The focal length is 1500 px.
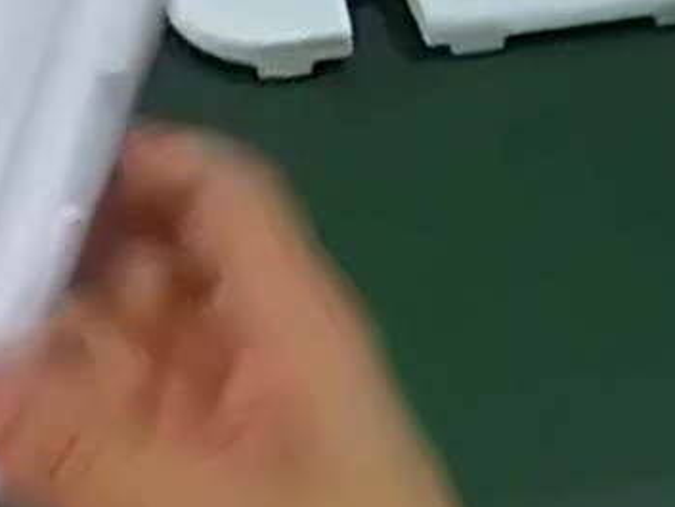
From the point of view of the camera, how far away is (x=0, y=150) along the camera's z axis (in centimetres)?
24.3

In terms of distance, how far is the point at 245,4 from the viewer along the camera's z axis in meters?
0.553

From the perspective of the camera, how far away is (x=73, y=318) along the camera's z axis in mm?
304

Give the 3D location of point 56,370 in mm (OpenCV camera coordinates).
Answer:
(-57, 24, 304)

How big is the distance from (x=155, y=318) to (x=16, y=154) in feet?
0.191

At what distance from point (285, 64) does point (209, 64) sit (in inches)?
1.13

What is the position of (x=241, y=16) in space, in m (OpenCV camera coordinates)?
(-0.035, -0.086, 0.549)

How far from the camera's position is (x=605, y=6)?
56.3cm

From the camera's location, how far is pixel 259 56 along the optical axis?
542mm

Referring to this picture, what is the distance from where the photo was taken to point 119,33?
0.237 meters

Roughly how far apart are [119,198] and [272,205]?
1.35 inches

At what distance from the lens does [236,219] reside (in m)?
0.273

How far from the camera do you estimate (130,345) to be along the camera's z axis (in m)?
0.297

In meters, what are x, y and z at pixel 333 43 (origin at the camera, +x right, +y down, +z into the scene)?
(-0.001, -0.075, 0.540)

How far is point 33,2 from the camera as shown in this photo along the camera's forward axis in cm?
23.6

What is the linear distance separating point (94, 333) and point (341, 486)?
0.263ft
